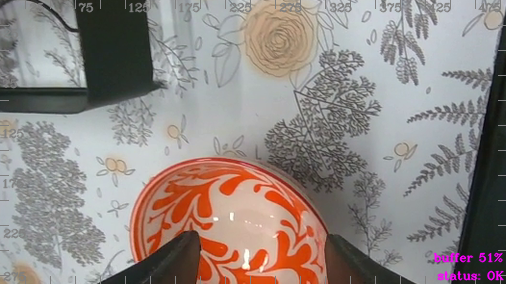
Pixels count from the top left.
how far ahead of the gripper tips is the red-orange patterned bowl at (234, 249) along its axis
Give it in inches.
1.7 in more.

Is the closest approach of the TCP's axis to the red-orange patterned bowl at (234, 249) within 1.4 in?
No.

